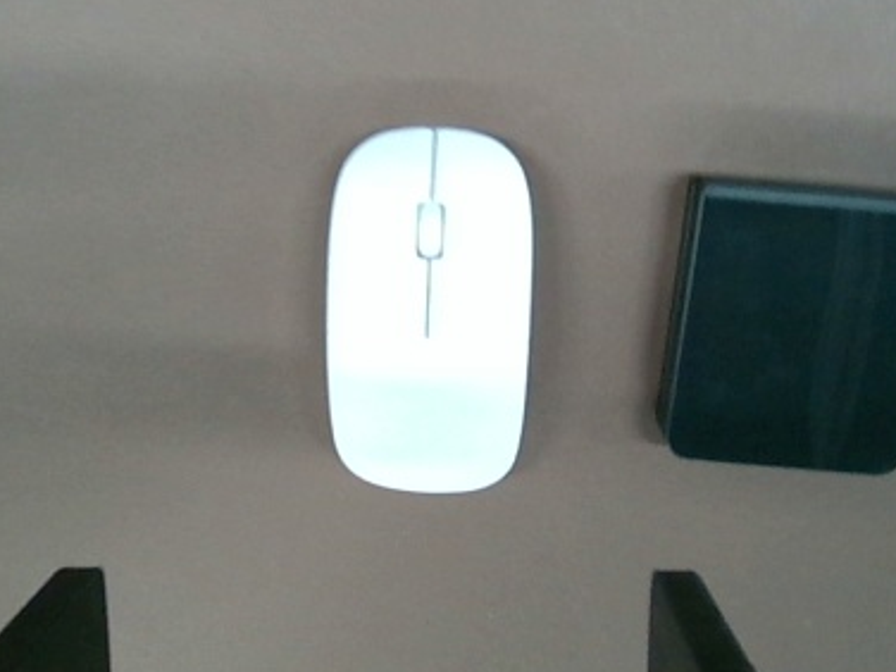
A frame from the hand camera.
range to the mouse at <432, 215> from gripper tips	11.6cm.
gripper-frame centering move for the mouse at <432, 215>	Right 0.9cm; up 7.0cm.
